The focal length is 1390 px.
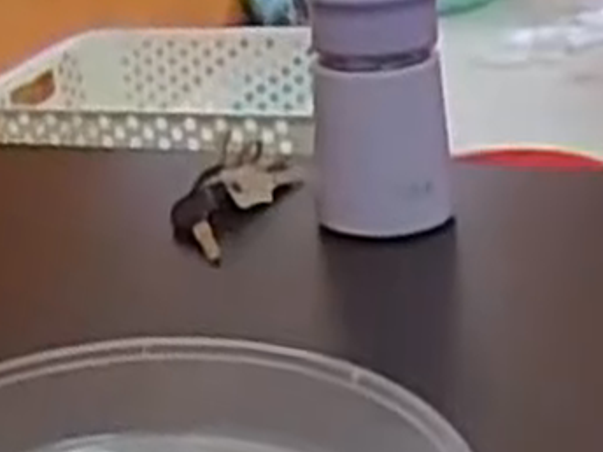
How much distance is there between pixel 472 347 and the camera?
0.822 m

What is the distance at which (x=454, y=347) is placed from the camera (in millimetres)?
819

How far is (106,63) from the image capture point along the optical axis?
121.0 cm

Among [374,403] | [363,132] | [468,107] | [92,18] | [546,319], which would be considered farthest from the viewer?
[92,18]

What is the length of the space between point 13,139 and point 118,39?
209 millimetres

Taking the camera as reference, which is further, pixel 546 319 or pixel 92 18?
pixel 92 18

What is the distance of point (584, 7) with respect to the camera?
151.9 centimetres

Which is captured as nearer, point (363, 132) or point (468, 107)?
point (363, 132)

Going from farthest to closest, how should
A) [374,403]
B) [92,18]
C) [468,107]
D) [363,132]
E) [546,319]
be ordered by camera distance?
[92,18] → [468,107] → [546,319] → [363,132] → [374,403]

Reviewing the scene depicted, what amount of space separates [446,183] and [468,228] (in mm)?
35

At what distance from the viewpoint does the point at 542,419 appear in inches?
33.65

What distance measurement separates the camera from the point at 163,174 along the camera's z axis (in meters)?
0.937

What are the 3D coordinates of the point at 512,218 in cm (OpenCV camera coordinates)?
(11.5, -0.5, 78.0)

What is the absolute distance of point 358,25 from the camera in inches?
27.53

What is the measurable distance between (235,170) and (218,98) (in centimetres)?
42.5

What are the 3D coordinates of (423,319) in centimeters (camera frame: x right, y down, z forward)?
(6.8, 5.3, 80.1)

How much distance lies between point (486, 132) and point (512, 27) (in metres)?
0.172

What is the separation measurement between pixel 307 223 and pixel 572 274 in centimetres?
15.1

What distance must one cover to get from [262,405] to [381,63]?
22.4 centimetres

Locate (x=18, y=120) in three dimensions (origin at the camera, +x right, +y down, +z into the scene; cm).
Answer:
(-21.2, -7.9, 103.1)

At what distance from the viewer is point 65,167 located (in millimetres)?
970

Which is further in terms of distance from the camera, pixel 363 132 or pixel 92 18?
pixel 92 18

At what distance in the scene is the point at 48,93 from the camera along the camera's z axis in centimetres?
117.8
